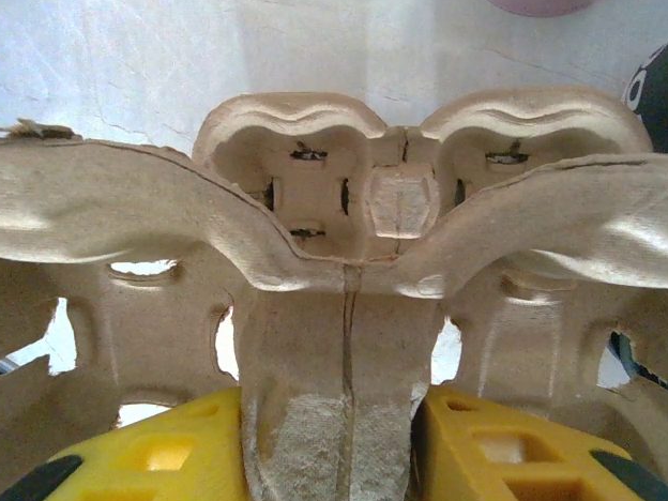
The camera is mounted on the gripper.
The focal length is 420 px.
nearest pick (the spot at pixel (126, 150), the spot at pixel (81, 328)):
The spot at pixel (126, 150).
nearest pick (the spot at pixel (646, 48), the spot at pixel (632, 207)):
The spot at pixel (632, 207).
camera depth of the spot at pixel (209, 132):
20.7 centimeters.
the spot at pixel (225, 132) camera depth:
21.1 centimeters.
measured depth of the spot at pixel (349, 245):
23.6 centimeters.
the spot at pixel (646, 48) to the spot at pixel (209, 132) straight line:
24.1 centimeters.
